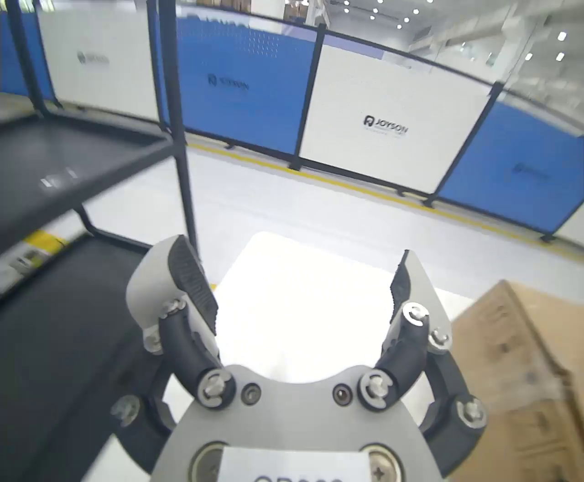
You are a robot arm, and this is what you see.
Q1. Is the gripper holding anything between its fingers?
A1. No, there is nothing held between the gripper's fingers.

Q2. Identify the one closer to the camera: the point at pixel (524, 357) or the surface at (247, 55).
A2. point at pixel (524, 357)

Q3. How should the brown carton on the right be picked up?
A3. Support it from both sides, without crushing it.

Q4. the depth at the surface at (185, 41)? Answer in m. Digits only.
A4. 1.78

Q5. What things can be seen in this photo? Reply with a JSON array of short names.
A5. ["robot gripper", "black shelf rack", "cardboard box", "blue and white barrier panels", "white surface", "yellow floor line"]

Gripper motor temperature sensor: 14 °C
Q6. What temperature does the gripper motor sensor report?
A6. 14 °C

Q7. Of the surface at (351, 228) and the surface at (265, 106), which lies nearer to the camera?
A7. surface at (351, 228)

